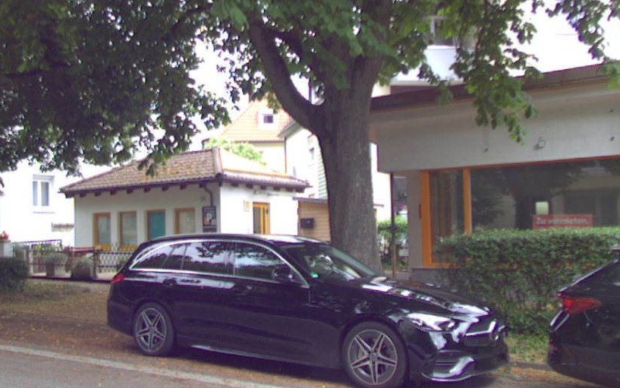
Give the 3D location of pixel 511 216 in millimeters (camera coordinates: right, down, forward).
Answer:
(4894, 536, 19826)

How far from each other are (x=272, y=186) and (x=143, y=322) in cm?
1458

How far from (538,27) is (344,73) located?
2.48m

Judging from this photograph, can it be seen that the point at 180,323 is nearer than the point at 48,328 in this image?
Yes

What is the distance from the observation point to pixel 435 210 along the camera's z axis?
16186 mm

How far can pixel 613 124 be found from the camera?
560 inches

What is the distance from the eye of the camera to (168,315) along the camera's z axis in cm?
853

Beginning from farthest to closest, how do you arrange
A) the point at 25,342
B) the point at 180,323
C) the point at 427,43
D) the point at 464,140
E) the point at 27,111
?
the point at 27,111 → the point at 464,140 → the point at 427,43 → the point at 25,342 → the point at 180,323

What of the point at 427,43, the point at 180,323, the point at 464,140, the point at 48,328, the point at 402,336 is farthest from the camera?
the point at 464,140

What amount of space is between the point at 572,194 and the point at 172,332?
1329 centimetres

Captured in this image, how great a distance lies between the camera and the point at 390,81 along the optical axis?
517 inches

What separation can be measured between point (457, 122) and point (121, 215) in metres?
12.0

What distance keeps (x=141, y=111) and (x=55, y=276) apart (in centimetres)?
910

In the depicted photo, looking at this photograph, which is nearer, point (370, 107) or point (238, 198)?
point (370, 107)

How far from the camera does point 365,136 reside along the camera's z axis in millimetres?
10743

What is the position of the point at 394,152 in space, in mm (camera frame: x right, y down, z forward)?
(1685, -834, 16118)

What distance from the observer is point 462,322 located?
715 centimetres

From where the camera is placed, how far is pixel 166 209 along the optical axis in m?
22.3

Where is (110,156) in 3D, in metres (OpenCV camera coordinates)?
(-4.83, -0.88, 17.88)

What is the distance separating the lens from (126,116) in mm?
16907

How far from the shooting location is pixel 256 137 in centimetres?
4979

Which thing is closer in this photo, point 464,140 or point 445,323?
point 445,323

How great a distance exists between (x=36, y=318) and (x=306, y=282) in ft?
23.3
